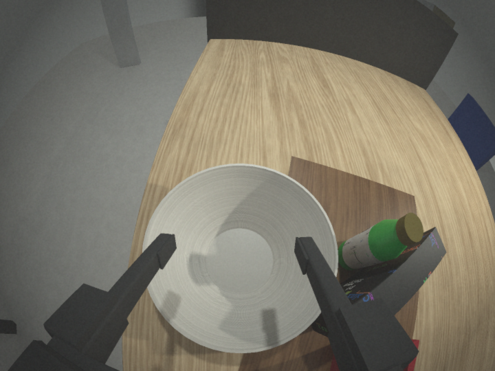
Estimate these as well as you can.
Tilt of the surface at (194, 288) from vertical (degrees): 40
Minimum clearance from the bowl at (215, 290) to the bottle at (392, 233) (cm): 3.8
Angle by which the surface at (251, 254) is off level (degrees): 0
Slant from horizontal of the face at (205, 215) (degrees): 50
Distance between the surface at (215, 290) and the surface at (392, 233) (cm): 20.3
